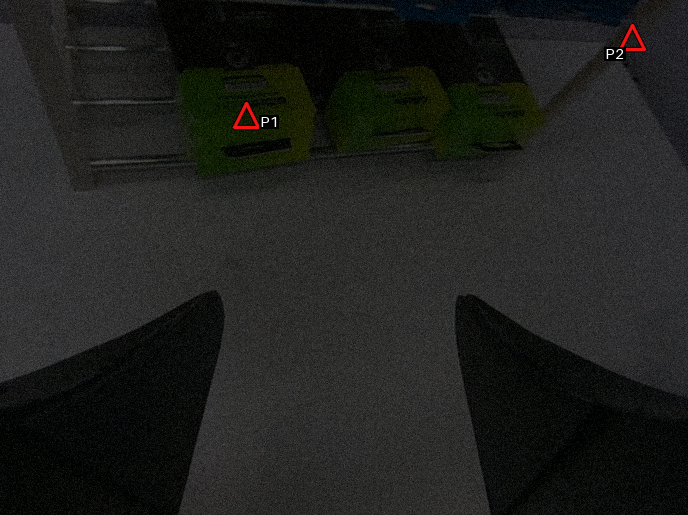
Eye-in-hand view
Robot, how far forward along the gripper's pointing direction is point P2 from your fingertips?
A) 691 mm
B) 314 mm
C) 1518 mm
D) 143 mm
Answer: B)
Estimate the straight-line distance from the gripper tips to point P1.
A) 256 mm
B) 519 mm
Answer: A)
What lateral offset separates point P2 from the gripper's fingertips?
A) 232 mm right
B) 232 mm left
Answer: A)
